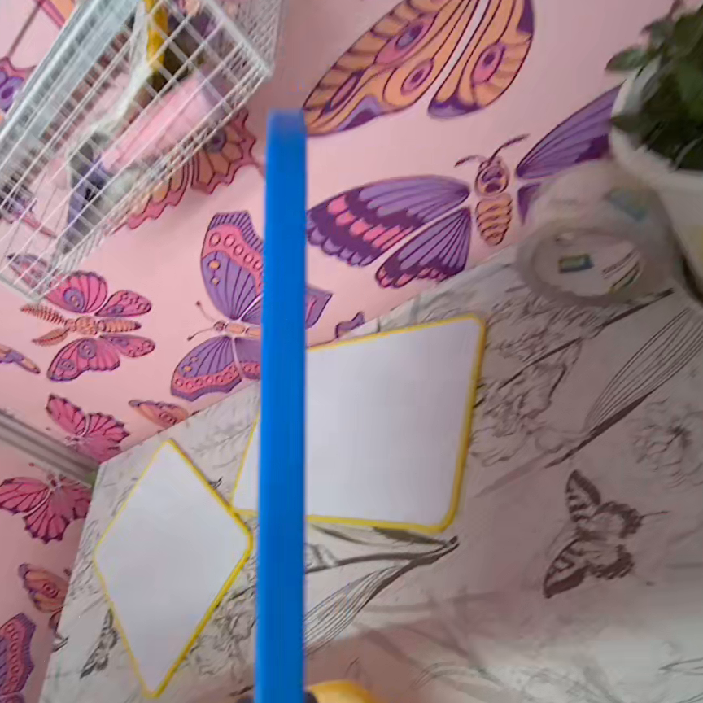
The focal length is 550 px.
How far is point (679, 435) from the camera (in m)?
0.377
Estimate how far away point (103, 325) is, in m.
0.738
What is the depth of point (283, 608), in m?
0.065
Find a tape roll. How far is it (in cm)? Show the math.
Position in the image: (613, 213)
Endpoints: (566, 171), (612, 303)
Size in the image = √((612 − 566)² + (303 − 171)²) = 140 px
Actual size ≈ 10.8 cm
Distance = focal length × actual size ÷ size in the image = 550 × 10.8 ÷ 140 = 42.4 cm
